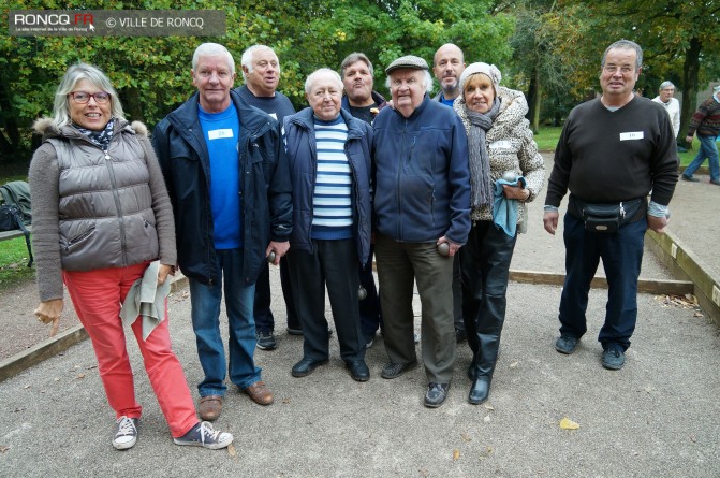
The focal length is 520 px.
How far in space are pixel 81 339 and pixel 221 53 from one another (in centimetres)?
300

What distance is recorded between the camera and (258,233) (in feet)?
10.7

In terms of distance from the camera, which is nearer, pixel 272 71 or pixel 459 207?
pixel 459 207

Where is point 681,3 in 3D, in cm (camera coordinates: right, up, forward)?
(852, 622, 1386)

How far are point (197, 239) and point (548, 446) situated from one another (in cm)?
239

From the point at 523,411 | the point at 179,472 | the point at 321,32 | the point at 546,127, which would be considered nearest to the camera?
the point at 179,472

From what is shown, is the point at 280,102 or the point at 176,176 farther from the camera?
the point at 280,102

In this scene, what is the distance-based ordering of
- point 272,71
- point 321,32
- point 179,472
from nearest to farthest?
point 179,472 < point 272,71 < point 321,32

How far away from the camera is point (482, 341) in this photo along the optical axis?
3607 millimetres

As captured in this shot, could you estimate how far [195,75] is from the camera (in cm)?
309

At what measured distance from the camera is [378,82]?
19475 millimetres

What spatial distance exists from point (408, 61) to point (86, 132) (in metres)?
1.90

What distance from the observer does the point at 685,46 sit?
14.1 m

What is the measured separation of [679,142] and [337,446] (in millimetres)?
17192

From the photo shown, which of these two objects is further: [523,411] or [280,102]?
[280,102]

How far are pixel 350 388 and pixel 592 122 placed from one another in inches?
101

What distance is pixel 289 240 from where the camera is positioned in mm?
3590

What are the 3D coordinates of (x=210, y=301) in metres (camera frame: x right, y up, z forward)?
(-0.95, -0.40, 3.35)

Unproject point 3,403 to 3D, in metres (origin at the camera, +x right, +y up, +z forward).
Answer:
(-2.47, -1.14, 3.62)

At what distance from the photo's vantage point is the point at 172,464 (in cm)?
291

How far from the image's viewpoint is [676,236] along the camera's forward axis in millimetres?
6820

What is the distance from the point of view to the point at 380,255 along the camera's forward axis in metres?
3.69

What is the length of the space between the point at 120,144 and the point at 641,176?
337 centimetres
